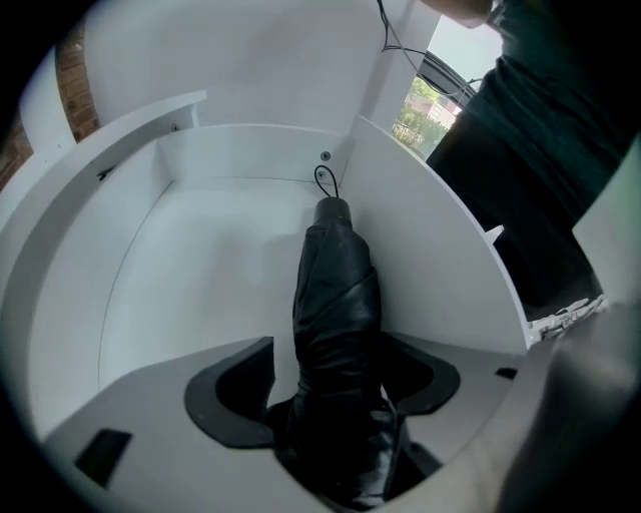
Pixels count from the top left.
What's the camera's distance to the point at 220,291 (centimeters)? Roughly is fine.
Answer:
approx. 12cm
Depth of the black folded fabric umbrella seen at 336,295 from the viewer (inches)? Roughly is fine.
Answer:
approx. 4in
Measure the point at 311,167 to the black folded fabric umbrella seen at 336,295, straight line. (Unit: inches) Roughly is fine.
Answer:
approx. 7in
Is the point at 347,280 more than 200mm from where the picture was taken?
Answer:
no
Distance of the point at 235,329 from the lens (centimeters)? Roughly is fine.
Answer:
approx. 11cm
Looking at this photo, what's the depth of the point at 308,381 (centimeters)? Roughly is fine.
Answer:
approx. 8cm
